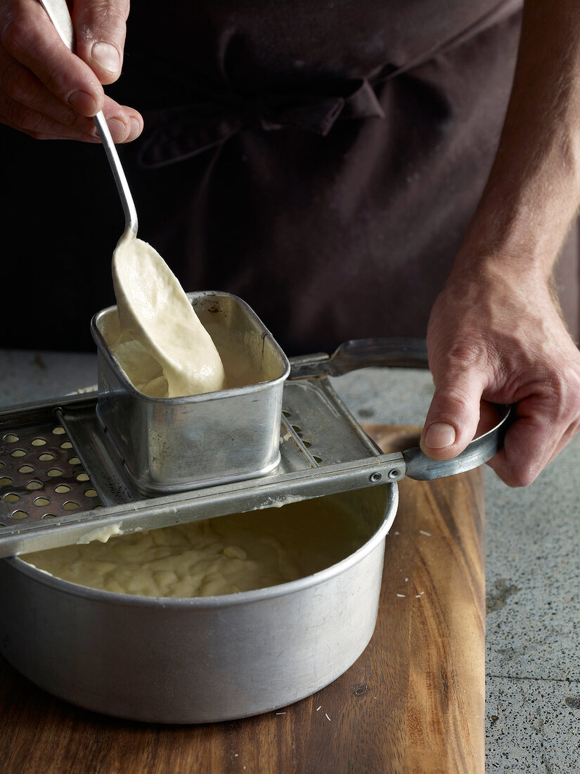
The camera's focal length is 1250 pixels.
- Based on this photo, what's the distance between the white dough on spoon at (162, 321) and the sliding hopper box at (197, 419)? No need to be exact.
- 6 centimetres
- Camera distance of the sliding hopper box? No need to be exact.
- 51 centimetres
- Of point (263, 123) and point (13, 449), which sits deeper in the scene?
- point (263, 123)
- Along the viewing direction, how far away is point (453, 593)? No need to be exact.
- 61 centimetres
- Check which of point (509, 262) and the white dough on spoon is farther from the camera.
- point (509, 262)
- Point (509, 262) to point (263, 123), how far? No need to be exact.
- 19 centimetres
- Please compute the straight-line distance between point (453, 593) and point (13, 449). No need to be exact.
- 22 centimetres
